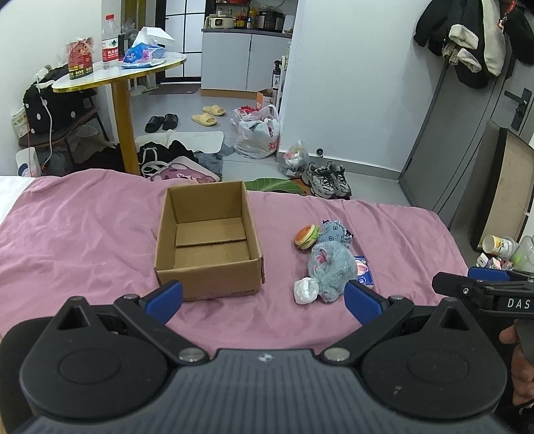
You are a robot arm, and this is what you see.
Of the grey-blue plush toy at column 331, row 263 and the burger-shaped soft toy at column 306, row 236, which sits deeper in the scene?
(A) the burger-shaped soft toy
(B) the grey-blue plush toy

A

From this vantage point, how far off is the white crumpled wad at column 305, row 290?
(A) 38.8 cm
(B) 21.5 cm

A

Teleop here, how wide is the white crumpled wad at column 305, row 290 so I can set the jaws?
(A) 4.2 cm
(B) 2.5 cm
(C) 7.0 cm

A

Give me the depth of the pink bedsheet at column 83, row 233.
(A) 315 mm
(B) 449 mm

B

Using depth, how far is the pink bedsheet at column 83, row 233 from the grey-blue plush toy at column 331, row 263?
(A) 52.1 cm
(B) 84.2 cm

A

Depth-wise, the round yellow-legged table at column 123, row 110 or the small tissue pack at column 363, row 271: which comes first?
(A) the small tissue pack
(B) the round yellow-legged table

A

